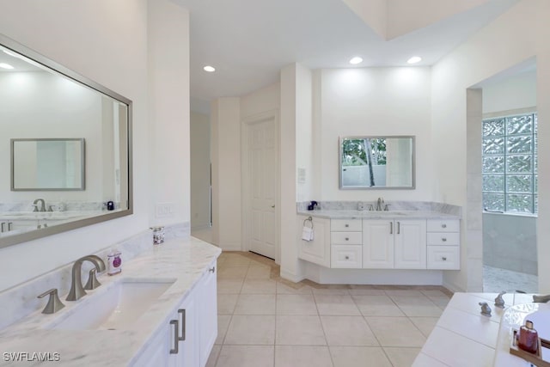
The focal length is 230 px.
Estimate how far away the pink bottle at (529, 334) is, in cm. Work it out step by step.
Edges: (529, 320), (528, 352)
True size ~ 10.2 cm
Size in pixels = sqrt((529 - 528)**2 + (352 - 320)**2) = 32 px
Depth = focal length * true size / size in pixels = 230 * 10.2 / 32 = 73.3 cm
